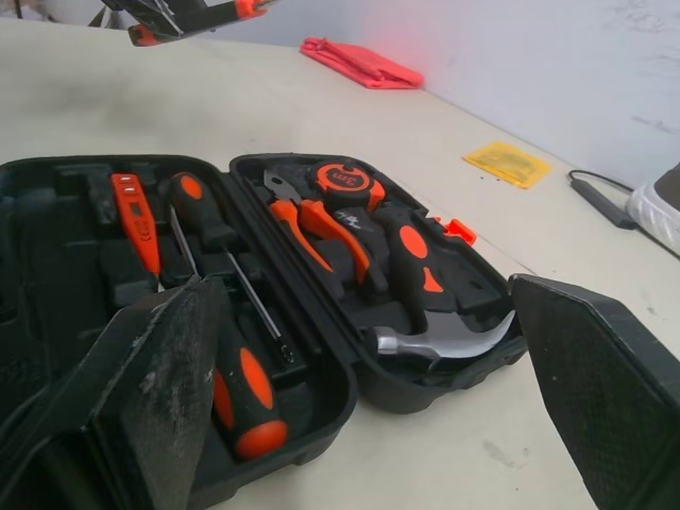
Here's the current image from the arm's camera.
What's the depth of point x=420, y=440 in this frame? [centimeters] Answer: Close to 20 cm.
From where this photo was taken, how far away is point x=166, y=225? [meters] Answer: Depth: 0.27 m.
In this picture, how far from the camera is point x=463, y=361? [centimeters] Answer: Close to 22 cm.
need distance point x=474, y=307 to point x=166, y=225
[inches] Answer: Straight line: 8 in.
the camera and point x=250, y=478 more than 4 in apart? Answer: yes
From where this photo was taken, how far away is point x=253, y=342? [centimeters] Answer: The camera is 21 cm from point x=253, y=342.
